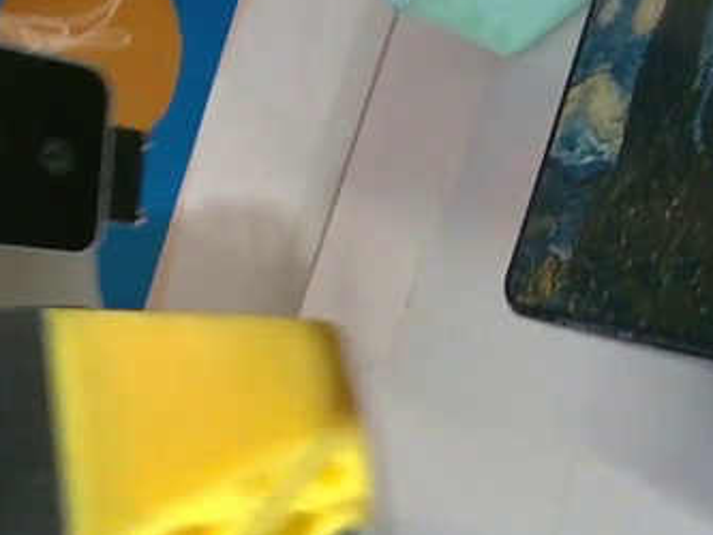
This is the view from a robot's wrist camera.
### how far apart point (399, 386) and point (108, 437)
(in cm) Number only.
44.7

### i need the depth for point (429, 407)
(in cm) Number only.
49.7

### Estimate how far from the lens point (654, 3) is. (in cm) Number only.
27.1

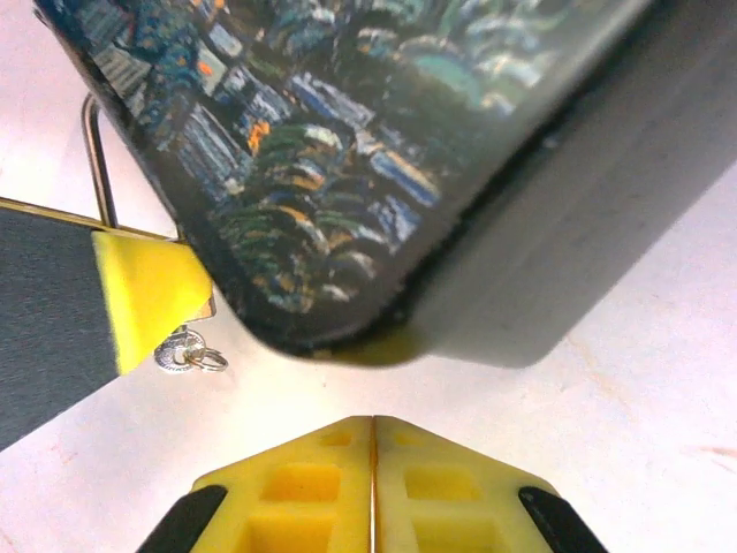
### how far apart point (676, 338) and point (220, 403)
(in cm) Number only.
14.1

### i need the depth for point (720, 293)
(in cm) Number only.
9.6

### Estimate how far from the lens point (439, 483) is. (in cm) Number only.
7.2

